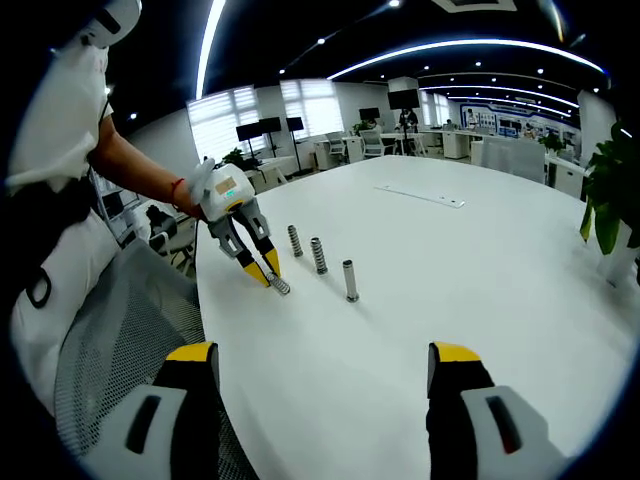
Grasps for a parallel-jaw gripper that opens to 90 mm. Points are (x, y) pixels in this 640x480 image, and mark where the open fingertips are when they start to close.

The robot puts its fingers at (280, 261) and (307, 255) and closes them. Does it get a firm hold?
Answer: No

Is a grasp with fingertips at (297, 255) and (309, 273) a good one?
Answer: No

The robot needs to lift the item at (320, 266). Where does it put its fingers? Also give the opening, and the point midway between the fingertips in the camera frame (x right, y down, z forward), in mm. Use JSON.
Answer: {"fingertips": [[304, 259], [332, 253]], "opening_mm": 44, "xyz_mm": [-8, 14, 326]}

